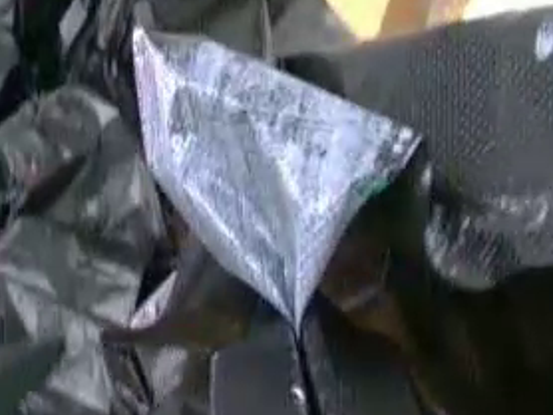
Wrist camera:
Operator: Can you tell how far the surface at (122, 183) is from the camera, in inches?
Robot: 30.5 in
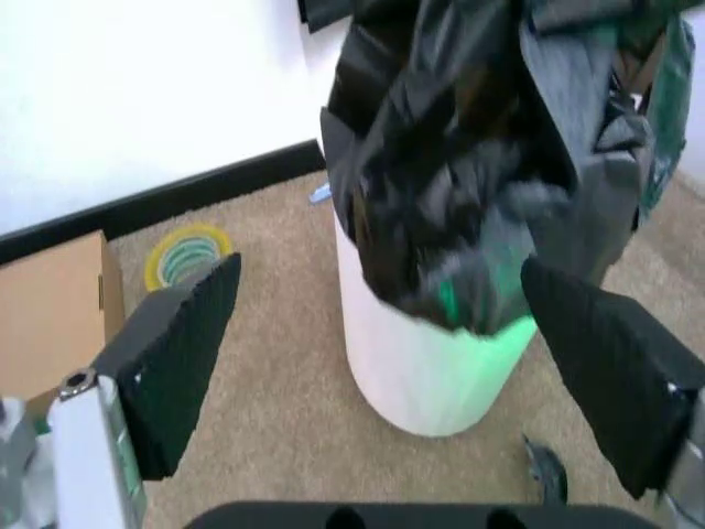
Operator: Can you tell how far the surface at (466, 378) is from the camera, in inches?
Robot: 12.7 in
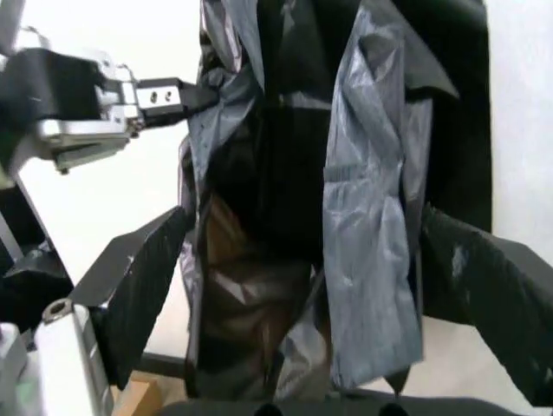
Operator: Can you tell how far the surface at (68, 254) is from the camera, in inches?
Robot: 26.9 in
